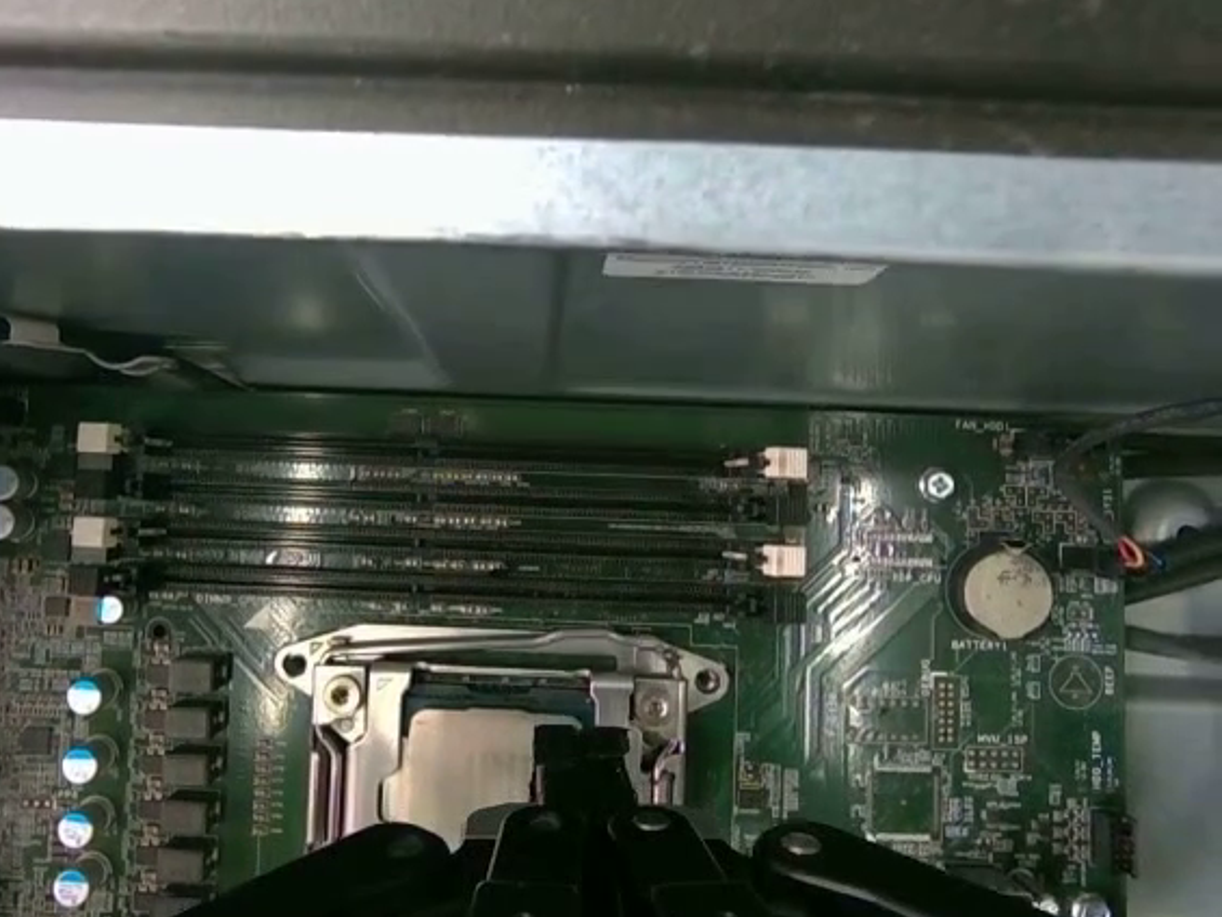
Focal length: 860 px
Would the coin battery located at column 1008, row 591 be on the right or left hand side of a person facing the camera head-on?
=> left
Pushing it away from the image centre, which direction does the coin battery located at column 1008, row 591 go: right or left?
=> right
